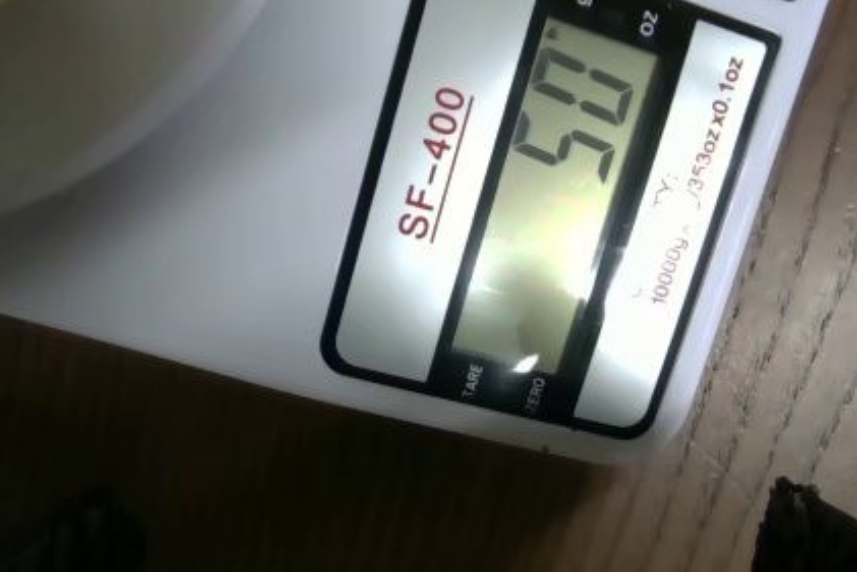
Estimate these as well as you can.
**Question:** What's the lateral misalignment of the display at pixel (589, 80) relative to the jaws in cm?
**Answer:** right by 2.1 cm

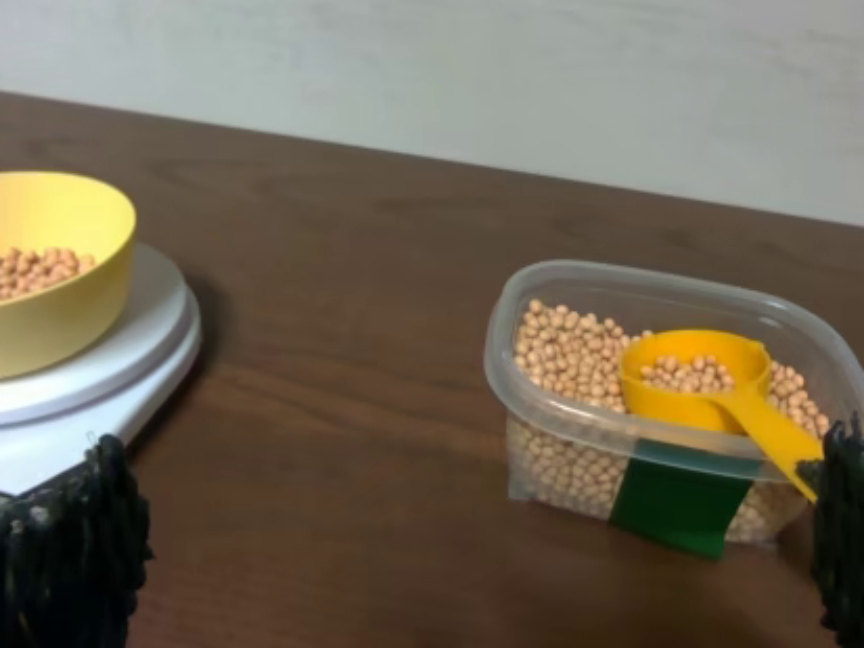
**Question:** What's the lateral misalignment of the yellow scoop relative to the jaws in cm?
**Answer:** right by 10.2 cm

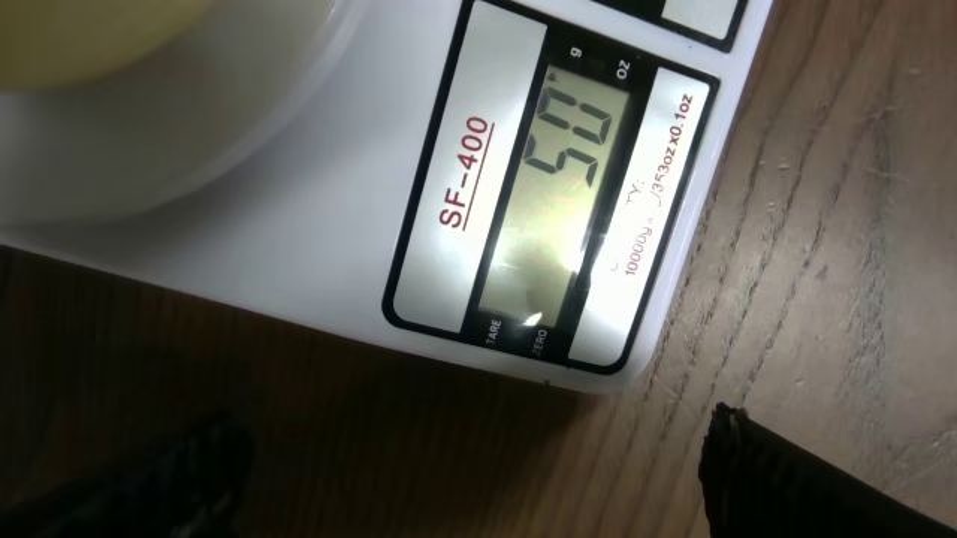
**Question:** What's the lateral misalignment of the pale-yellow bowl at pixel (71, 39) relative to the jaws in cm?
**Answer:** left by 6.2 cm

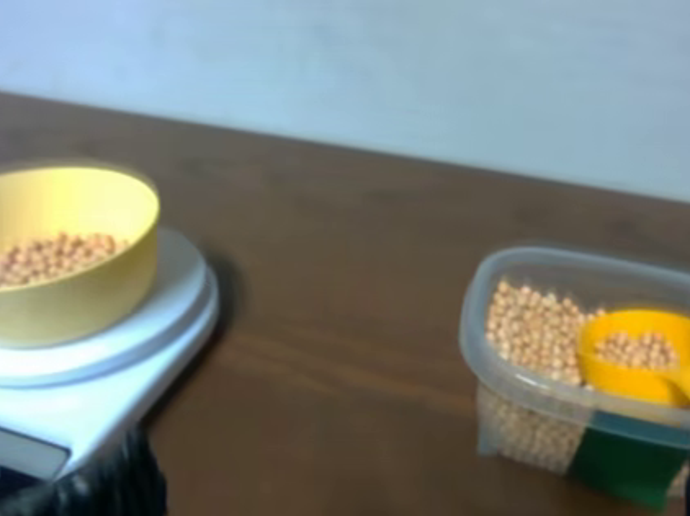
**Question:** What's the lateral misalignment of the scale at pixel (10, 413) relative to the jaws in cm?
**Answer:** left by 19.2 cm

